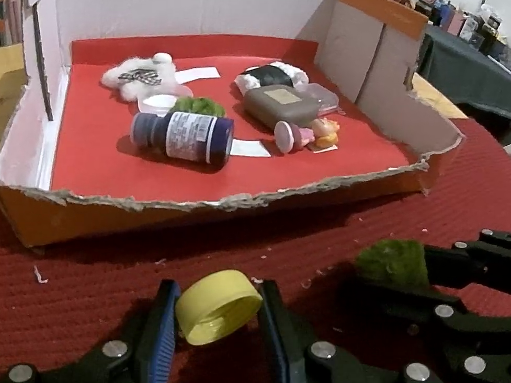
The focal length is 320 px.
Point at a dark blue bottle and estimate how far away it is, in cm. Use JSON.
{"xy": [183, 141], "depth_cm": 16.9}
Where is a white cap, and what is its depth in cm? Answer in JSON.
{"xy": [159, 102], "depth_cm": 21.6}
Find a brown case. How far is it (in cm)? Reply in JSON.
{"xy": [282, 102], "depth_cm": 22.1}
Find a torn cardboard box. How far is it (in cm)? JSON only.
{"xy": [134, 211], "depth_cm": 11.3}
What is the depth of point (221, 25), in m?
0.274
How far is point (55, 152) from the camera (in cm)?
18.0
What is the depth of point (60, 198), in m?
0.107
